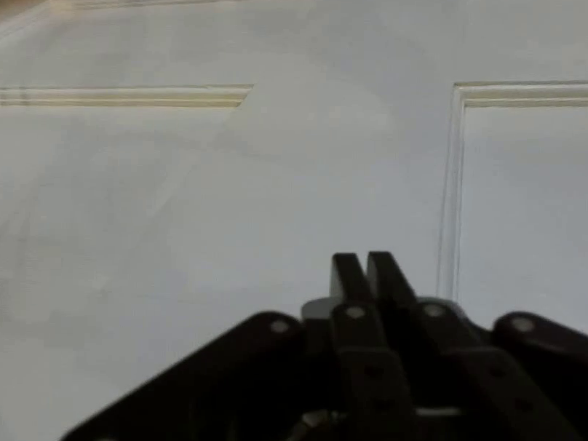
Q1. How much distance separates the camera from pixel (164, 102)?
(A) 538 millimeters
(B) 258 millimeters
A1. (A) 538 millimeters

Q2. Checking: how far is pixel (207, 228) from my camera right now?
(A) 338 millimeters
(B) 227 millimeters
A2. (A) 338 millimeters

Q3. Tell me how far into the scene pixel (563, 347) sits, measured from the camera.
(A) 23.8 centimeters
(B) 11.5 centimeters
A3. (B) 11.5 centimeters

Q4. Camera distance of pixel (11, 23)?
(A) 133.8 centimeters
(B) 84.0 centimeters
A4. (B) 84.0 centimeters

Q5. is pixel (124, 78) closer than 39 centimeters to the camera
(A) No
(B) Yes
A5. (A) No

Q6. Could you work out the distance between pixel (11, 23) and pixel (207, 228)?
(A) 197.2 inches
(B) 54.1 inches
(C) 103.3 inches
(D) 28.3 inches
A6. (D) 28.3 inches

